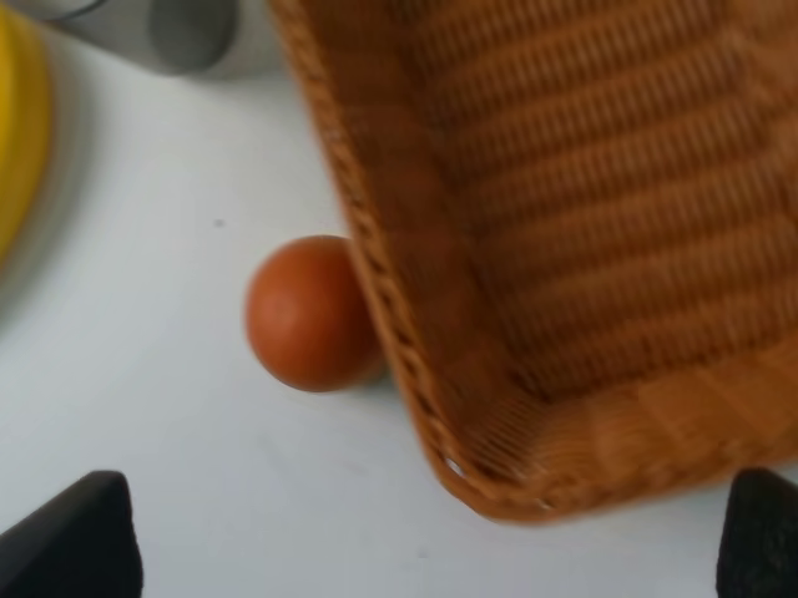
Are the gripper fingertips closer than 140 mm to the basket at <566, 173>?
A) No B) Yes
A
